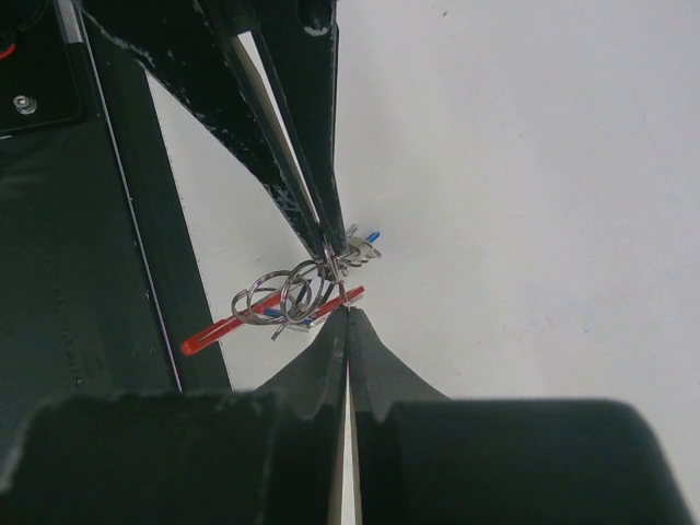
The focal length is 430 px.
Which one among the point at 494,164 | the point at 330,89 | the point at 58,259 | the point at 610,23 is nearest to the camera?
the point at 330,89

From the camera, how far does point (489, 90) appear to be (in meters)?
0.390

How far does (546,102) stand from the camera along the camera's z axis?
0.400m

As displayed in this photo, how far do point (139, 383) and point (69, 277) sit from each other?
0.296 feet

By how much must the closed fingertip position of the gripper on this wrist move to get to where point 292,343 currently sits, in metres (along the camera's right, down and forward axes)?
(-0.043, 0.040, 0.176)

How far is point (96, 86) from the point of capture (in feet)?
1.060

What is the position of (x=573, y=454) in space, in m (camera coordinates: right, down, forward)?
(0.016, 0.014, 0.031)

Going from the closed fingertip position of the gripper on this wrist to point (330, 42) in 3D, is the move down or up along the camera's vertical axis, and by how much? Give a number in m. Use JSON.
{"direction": "up", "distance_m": 0.068}

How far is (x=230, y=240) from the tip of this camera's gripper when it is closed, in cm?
20.5

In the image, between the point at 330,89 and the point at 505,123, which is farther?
the point at 505,123

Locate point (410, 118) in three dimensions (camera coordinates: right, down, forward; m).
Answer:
(0.052, -0.131, 0.372)

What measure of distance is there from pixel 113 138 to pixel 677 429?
53.3cm

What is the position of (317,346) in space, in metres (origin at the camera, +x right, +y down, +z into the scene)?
(-0.008, 0.020, 0.108)

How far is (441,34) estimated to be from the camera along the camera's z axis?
1.279 feet

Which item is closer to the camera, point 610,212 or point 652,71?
point 610,212

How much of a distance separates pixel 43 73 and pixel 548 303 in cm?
44.0

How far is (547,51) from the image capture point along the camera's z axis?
1.341 ft

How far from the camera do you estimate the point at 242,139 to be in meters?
0.107

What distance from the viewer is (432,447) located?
0.031 meters

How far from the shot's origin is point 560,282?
37.6 centimetres

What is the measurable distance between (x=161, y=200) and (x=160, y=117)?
0.068m

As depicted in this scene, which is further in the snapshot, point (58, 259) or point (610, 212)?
point (610, 212)

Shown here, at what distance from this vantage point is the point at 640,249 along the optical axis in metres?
0.397

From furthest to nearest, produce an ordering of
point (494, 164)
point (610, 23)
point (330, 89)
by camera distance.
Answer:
1. point (610, 23)
2. point (494, 164)
3. point (330, 89)

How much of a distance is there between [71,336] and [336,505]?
29.2 centimetres

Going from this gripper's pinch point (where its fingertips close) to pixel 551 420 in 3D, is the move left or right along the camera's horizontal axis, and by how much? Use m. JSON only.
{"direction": "right", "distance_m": 0.017}

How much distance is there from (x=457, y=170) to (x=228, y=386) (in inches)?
10.21
